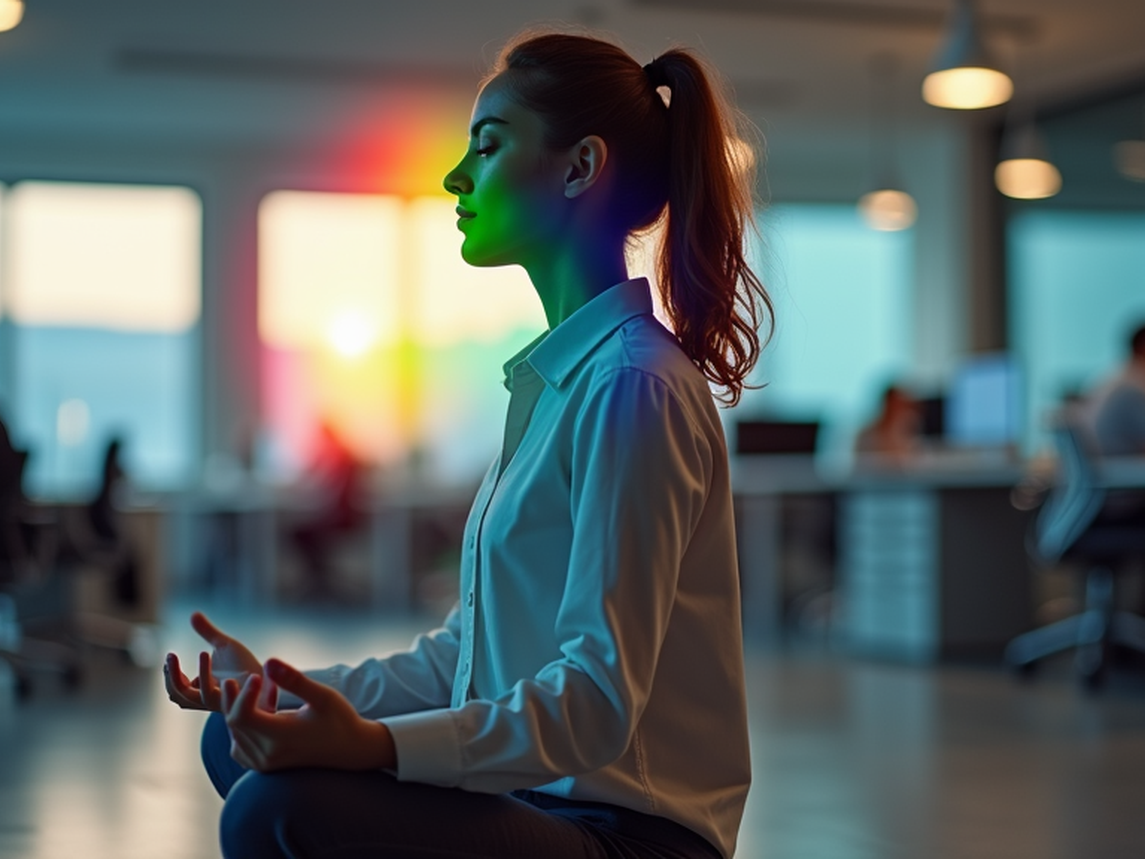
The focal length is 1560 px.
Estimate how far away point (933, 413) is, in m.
8.633
